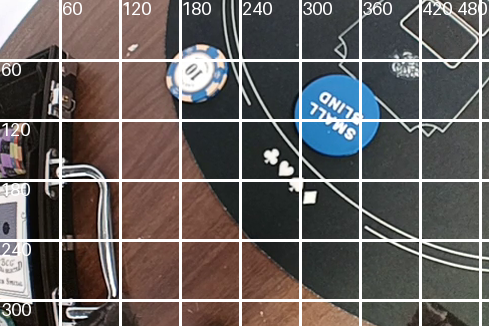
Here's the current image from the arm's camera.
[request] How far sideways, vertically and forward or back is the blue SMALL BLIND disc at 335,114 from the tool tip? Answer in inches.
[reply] right 1.4 inches; up 1.0 inches; forward 4.6 inches
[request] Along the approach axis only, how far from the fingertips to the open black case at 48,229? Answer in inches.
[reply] 3.4 inches
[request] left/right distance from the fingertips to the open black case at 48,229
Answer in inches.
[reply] left 5.9 inches
